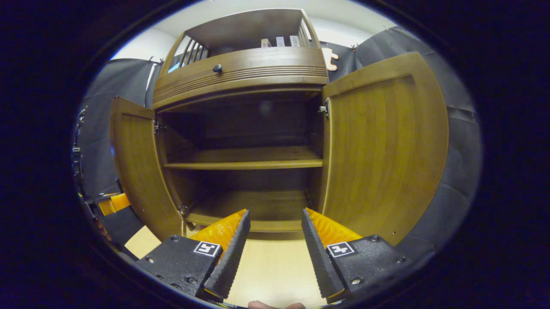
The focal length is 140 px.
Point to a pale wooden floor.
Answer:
(270, 270)

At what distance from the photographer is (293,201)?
0.65 meters

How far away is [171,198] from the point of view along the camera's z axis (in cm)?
39.6

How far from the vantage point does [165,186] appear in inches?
14.72

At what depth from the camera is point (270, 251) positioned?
429 millimetres

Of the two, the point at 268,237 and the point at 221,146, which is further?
the point at 221,146

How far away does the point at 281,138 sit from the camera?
0.64 m

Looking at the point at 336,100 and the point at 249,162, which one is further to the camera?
the point at 249,162

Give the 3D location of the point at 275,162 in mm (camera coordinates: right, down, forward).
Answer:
(-2, 13, 388)

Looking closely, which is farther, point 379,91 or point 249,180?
point 249,180

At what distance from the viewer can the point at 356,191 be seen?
0.725 feet

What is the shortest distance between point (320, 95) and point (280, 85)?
0.12m

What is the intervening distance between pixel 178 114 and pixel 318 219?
23.25 inches

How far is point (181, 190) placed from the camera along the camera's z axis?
0.46 meters

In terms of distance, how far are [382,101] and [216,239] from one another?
25.5cm

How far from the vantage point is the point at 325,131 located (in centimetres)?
33.8

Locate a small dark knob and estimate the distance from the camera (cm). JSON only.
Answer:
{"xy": [218, 68], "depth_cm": 26.5}

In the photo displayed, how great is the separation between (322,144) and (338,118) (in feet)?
0.42

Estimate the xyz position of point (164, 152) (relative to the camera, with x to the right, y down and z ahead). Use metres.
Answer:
(-0.393, -0.021, 0.370)
